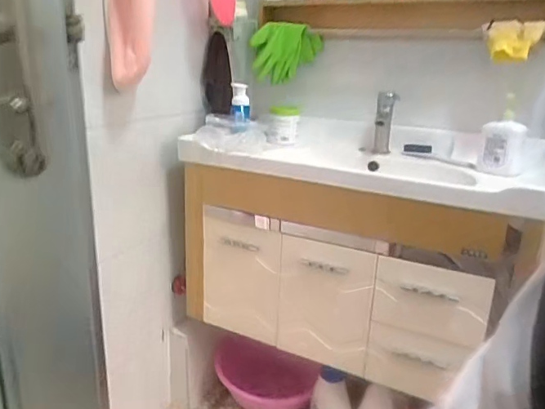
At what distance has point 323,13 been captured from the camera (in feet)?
4.11

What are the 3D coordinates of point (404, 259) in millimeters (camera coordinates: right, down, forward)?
(259, 108, 924)

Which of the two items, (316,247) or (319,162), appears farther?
(319,162)

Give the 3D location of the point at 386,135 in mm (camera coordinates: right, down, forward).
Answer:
(301, -181, 1236)

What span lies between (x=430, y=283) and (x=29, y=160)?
2.522 feet

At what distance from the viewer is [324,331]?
105.0 centimetres

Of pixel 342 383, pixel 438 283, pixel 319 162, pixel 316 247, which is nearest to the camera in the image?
pixel 438 283

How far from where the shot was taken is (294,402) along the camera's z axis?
4.159 feet

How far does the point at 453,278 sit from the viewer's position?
887 millimetres

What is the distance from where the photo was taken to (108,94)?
94.5cm

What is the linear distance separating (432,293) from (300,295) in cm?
29.1

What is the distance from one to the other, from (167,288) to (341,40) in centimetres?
82.6

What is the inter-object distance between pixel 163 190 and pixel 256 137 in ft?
1.03

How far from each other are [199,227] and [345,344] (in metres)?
0.51

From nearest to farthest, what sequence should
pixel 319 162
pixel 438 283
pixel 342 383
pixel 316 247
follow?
1. pixel 438 283
2. pixel 316 247
3. pixel 342 383
4. pixel 319 162

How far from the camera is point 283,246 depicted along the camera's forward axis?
3.388 feet

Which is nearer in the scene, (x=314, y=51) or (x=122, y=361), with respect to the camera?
(x=122, y=361)

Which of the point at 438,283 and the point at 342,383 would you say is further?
the point at 342,383

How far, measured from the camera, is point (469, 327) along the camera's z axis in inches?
35.62

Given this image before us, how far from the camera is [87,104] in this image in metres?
0.94

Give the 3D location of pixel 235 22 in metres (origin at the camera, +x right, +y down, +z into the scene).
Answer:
(-0.100, -0.492, 1.250)

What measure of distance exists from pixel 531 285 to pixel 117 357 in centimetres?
111.1

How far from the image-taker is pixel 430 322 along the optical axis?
3.002 ft
